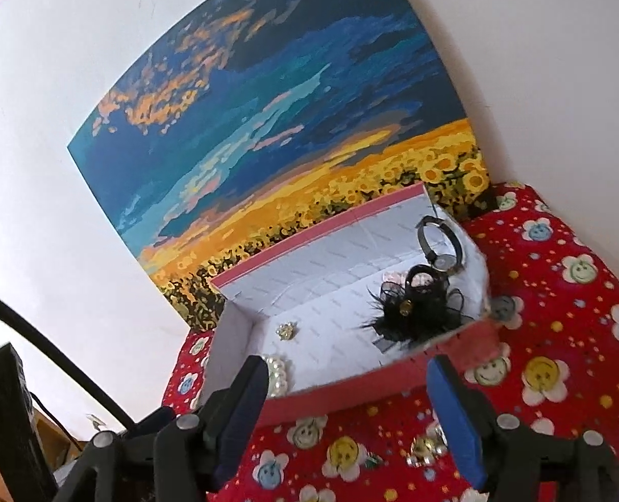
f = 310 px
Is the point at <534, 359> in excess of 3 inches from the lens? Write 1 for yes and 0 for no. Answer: 1
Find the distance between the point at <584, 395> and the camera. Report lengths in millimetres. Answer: 126 millimetres
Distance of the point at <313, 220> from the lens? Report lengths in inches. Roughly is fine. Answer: 15 inches
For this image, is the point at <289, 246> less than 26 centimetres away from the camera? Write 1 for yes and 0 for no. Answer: 0
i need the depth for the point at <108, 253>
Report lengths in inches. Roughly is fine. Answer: 20 inches
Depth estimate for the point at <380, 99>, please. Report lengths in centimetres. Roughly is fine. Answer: 30 centimetres
